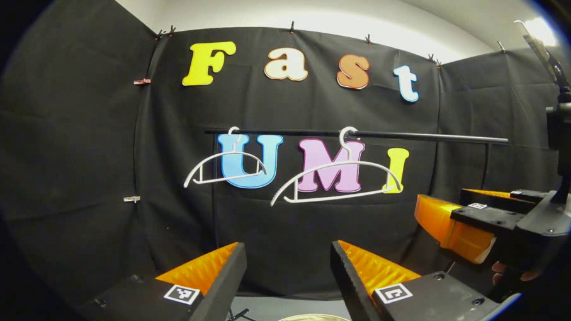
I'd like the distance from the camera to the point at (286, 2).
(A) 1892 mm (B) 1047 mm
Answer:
B
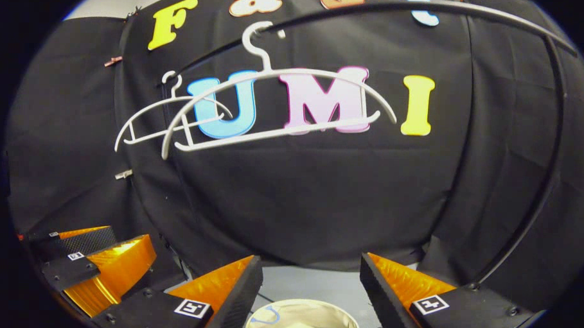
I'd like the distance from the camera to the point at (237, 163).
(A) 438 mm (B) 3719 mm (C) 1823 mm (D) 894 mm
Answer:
D
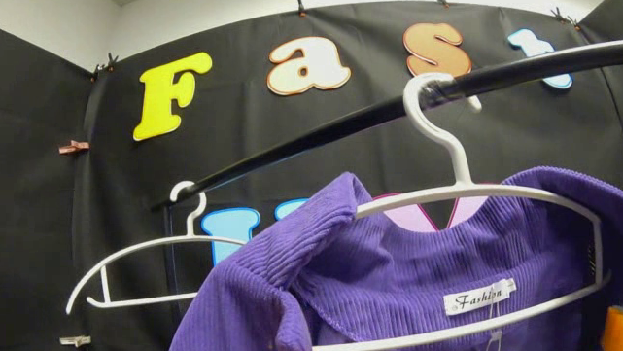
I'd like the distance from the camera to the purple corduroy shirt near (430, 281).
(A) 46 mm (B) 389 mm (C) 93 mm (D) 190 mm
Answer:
D
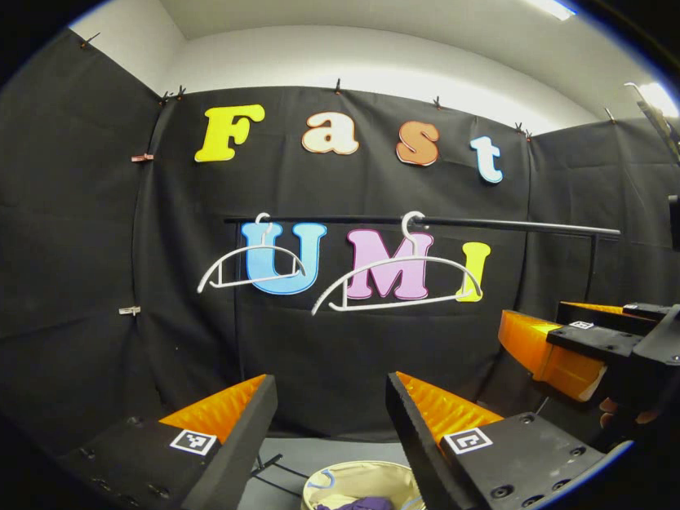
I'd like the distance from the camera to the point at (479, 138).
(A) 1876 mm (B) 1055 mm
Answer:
B
